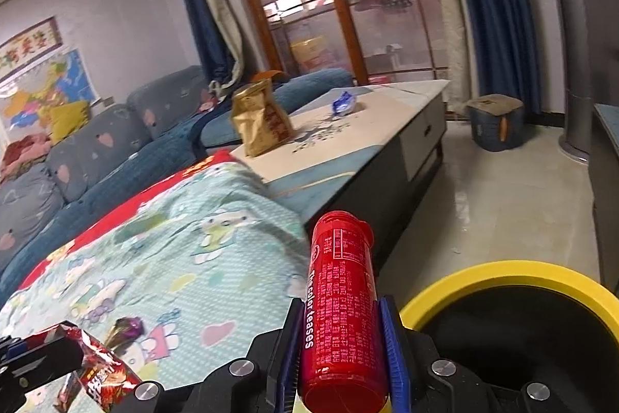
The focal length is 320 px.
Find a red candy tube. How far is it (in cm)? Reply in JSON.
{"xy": [342, 383], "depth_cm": 8.0}
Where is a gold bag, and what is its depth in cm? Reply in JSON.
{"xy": [262, 124], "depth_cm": 103.4}
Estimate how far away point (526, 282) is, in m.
0.295
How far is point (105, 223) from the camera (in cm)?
63.8
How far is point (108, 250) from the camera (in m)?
0.455
